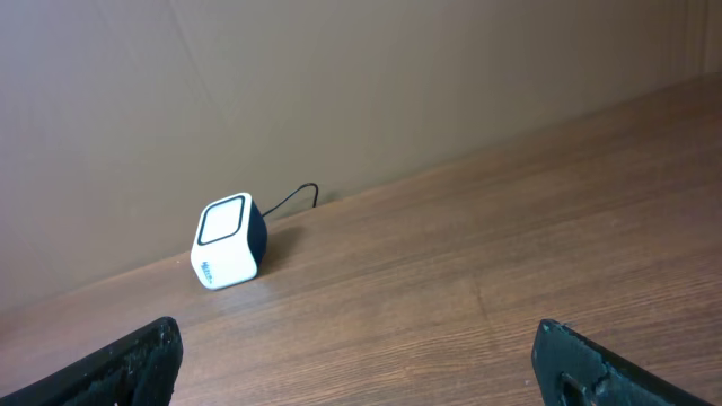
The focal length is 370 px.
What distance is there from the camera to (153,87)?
0.579m

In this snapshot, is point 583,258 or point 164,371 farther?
point 583,258

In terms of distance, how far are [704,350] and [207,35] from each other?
64.3cm

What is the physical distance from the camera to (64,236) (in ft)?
2.300

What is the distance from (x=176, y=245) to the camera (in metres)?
0.710

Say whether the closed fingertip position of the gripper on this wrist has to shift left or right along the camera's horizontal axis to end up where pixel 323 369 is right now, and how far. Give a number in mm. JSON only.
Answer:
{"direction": "left", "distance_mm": 31}

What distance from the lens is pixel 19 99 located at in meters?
0.587

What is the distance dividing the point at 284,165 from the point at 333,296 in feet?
0.978

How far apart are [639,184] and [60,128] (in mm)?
838

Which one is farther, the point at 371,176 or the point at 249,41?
the point at 371,176

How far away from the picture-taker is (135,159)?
2.076ft

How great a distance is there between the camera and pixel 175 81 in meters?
0.574

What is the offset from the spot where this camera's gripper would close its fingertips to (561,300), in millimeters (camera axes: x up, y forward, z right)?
(-46, 204, 167)

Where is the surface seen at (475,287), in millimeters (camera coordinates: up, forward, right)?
(-81, 346, 112)

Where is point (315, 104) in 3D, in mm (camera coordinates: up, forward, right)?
(156, 588, -68)

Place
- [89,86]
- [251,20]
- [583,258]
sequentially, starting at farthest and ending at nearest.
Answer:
[89,86] → [251,20] → [583,258]

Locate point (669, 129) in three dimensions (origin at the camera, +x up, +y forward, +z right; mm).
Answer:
(92, 460, 396)

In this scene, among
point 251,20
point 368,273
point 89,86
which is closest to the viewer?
point 368,273

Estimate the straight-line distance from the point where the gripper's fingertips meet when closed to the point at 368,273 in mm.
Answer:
335

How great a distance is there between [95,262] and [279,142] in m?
0.465

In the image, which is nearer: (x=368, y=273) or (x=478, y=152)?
(x=368, y=273)

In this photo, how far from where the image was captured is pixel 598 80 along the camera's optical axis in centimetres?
56.4

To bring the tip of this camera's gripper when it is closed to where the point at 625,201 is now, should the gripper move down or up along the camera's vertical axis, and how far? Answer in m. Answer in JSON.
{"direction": "up", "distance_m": 0.035}

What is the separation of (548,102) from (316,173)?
1.303 ft

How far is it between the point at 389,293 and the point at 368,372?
0.305 feet

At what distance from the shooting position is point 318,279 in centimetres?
45.0

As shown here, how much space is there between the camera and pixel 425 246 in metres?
0.431
